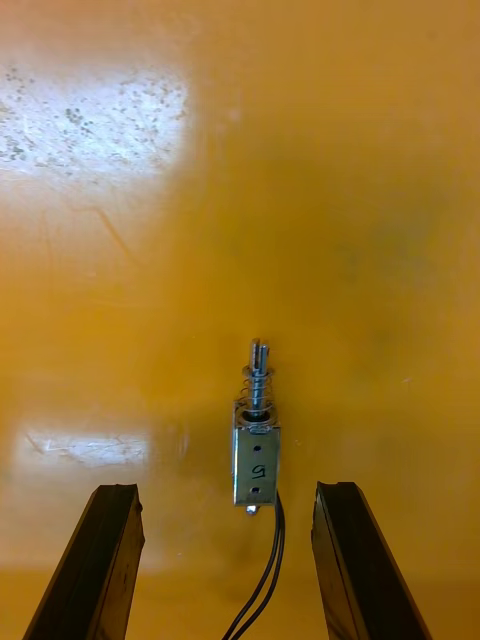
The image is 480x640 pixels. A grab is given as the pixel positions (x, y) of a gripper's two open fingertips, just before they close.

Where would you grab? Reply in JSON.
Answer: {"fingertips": [[198, 421], [308, 419]]}

